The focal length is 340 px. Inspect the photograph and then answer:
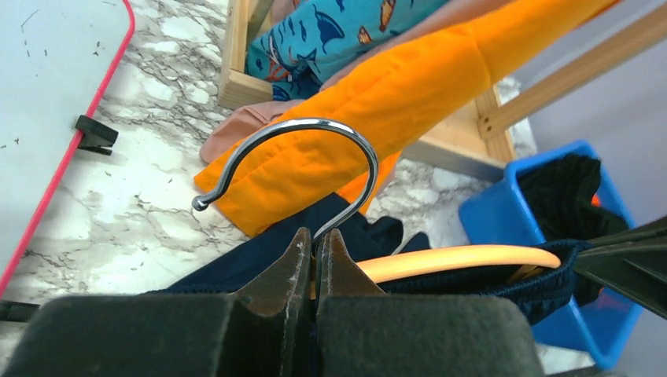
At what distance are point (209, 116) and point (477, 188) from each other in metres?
0.50

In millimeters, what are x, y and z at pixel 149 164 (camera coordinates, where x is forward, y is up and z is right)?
(351, 29, -195)

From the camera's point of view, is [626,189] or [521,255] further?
[626,189]

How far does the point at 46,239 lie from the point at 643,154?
3.264 feet

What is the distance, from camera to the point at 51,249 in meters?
0.28

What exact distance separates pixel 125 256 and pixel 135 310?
33.3 cm

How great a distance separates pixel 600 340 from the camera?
19.62 inches

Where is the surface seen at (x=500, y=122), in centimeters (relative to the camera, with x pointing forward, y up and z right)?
(68.9, 14.2, 33.5)

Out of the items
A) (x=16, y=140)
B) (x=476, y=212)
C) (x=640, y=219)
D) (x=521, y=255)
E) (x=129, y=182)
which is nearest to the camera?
(x=521, y=255)

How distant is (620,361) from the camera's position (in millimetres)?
699

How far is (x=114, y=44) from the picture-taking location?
0.33 metres

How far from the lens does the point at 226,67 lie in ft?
1.31

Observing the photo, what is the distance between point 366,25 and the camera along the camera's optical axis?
24.4cm

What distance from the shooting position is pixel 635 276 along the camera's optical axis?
0.25 meters

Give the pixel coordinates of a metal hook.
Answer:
[307,122]

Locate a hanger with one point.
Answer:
(465, 257)

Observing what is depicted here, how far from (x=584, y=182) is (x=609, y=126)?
0.23 meters

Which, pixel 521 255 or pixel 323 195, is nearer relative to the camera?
pixel 521 255

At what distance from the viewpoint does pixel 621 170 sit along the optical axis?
73.5 centimetres
